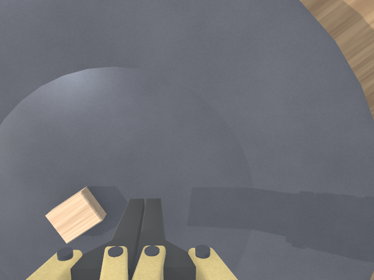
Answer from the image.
- the block @ (x=76, y=215) camera range (mm): 126
- lens-to-plate @ (x=142, y=125) distance (mm): 132
- the spot at (x=192, y=124) observed depth (mm): 134
- estimated 3D distance, the block @ (x=76, y=215) to the spot at (x=98, y=52) (mm): 82
- the spot at (x=205, y=13) distance to camera (mm): 117
- range the plate @ (x=142, y=125) to the spot at (x=73, y=85) (mm): 40
- distance camera to the spot at (x=364, y=4) (mm): 137
